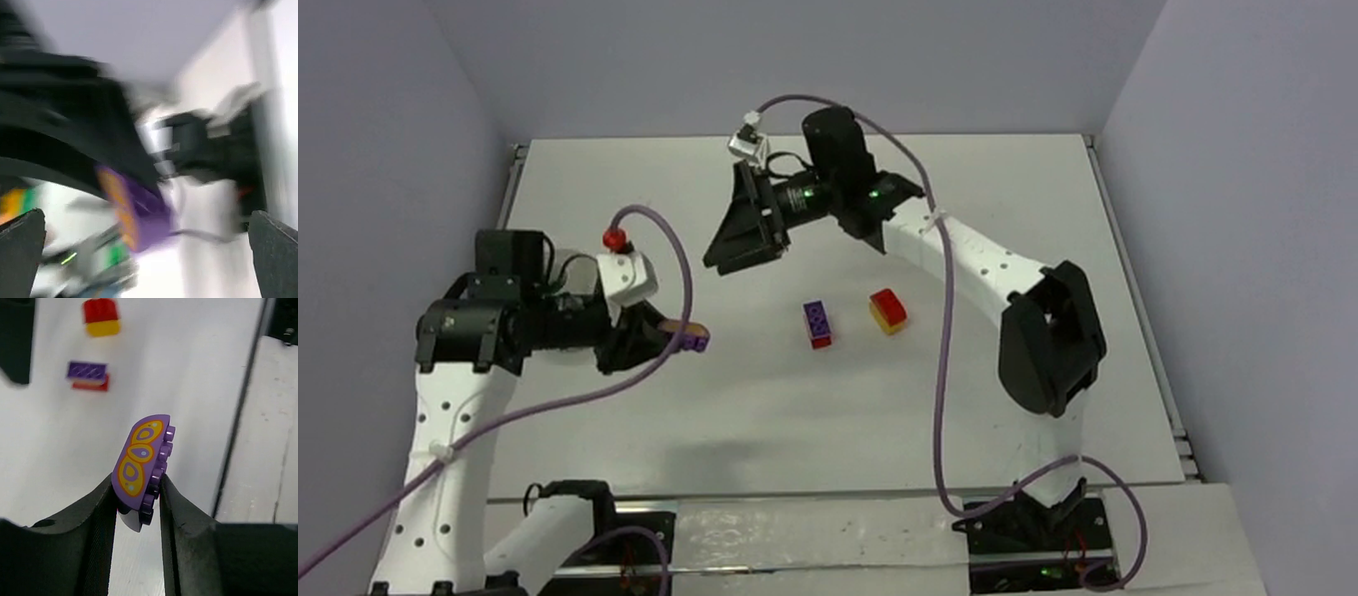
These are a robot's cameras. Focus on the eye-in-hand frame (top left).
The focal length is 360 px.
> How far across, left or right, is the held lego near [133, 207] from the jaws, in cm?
left 1.0 cm
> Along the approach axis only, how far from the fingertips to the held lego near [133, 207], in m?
around 0.046 m
